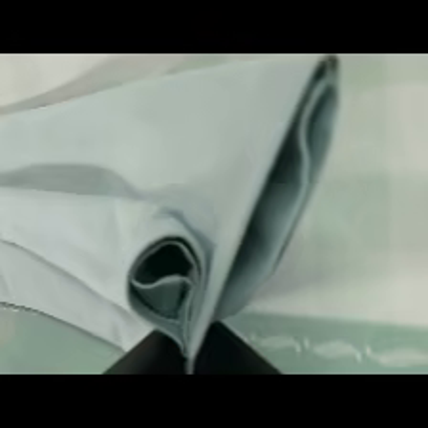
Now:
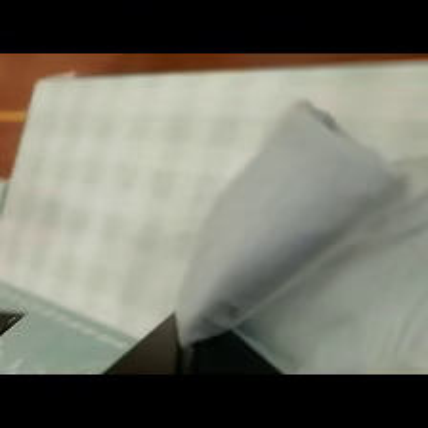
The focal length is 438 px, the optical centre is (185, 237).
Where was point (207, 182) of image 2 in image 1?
out of view
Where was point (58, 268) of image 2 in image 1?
out of view
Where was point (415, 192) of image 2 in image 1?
out of view
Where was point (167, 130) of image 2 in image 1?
out of view
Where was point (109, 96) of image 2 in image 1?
out of view
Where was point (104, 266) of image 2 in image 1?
out of view
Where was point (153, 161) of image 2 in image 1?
out of view
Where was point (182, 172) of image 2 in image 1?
out of view
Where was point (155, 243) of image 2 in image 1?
out of view
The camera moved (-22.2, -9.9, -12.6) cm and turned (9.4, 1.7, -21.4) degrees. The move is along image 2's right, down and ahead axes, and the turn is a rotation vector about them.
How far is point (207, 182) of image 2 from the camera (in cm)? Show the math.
Same point in image 1: out of view, so can't triangulate
Estimated depth ≈ 57.5 cm
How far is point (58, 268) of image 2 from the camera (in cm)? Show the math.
Same point in image 1: out of view, so can't triangulate
Estimated depth ≈ 74.2 cm
